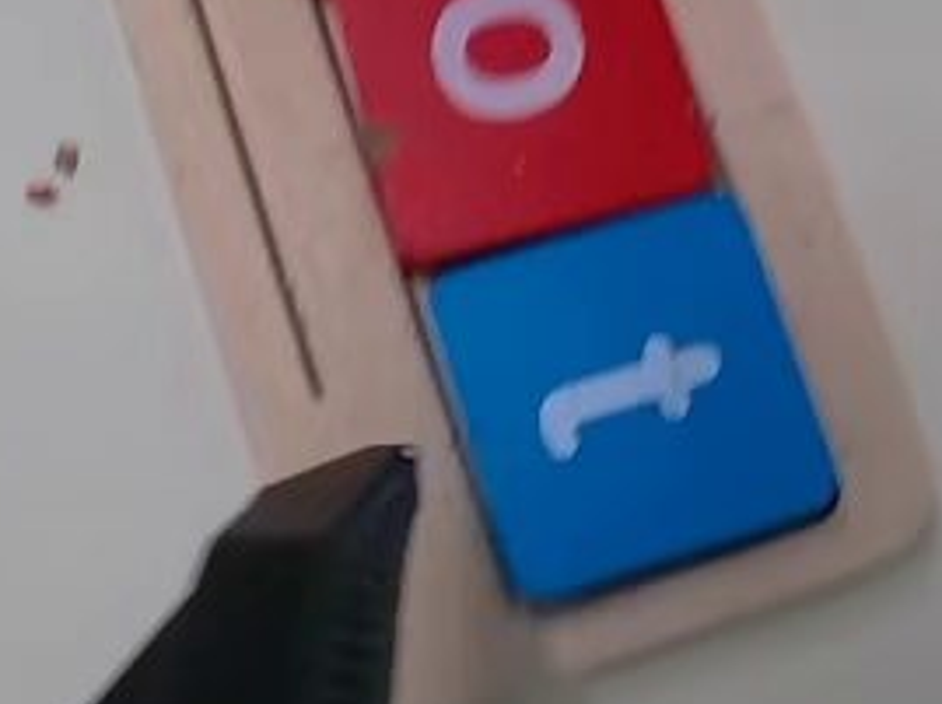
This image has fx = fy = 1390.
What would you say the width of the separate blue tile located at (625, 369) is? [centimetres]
3.2

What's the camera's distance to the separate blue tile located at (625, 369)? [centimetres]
13.2

